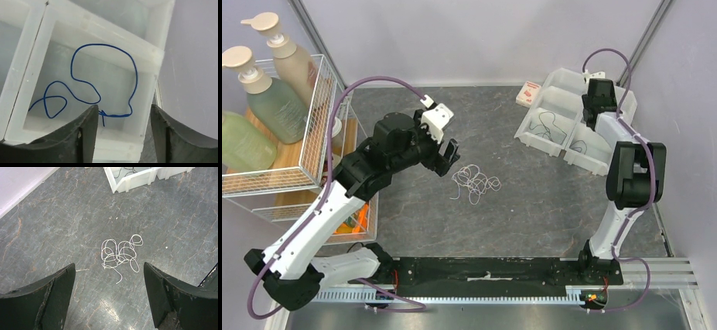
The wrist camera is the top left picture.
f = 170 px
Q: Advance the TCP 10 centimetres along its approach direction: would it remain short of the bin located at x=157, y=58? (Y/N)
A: N
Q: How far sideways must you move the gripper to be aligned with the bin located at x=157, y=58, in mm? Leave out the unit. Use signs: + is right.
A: +43
